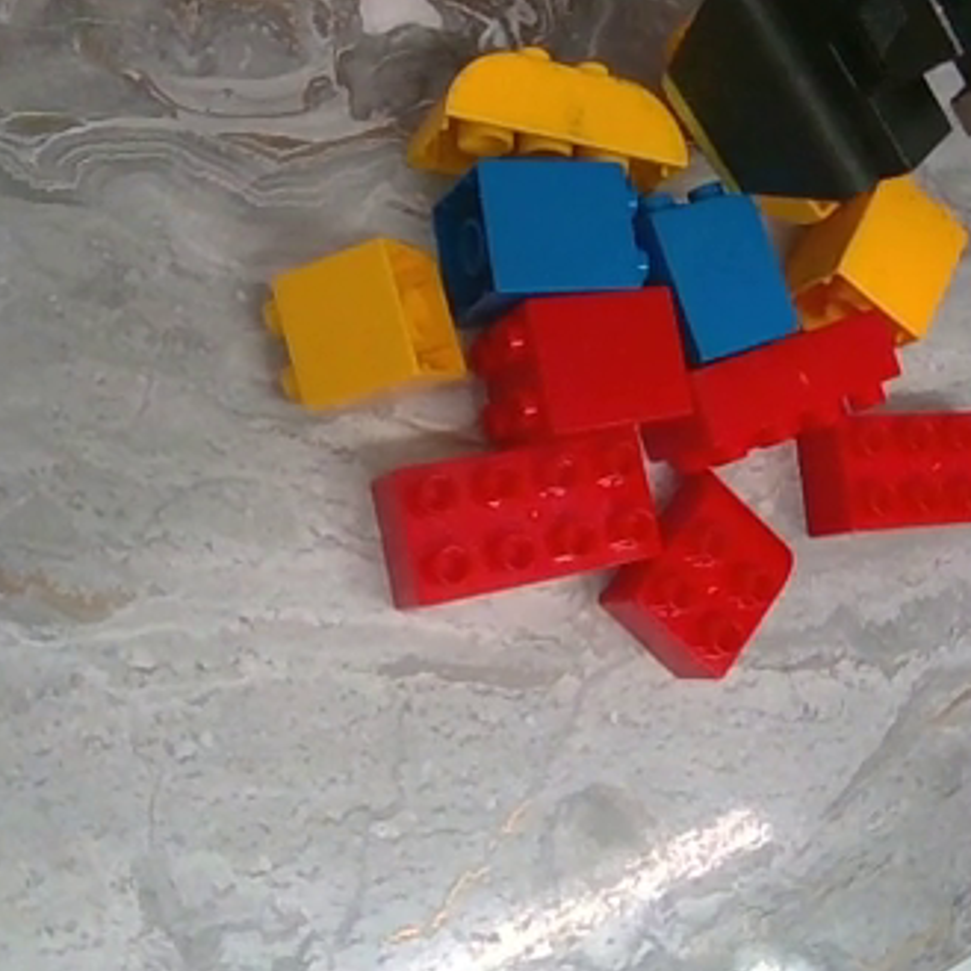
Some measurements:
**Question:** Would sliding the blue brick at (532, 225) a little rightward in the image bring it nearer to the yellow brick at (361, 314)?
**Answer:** no

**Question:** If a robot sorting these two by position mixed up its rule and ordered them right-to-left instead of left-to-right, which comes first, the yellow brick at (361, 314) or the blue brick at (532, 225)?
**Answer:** the blue brick

